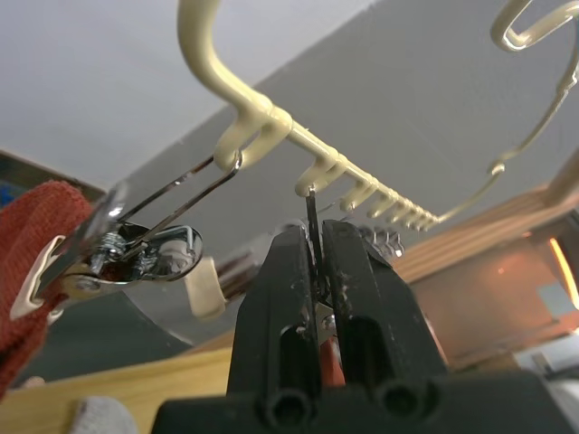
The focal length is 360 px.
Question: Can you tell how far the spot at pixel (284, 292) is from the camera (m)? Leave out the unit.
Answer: 0.072

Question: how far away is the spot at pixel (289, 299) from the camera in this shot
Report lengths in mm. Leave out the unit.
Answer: 70

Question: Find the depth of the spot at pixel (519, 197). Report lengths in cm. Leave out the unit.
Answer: 45.5

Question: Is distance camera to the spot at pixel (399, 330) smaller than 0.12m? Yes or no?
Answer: yes

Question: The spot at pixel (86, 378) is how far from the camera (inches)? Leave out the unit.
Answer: 10.4

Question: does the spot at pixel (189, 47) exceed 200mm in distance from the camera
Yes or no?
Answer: no

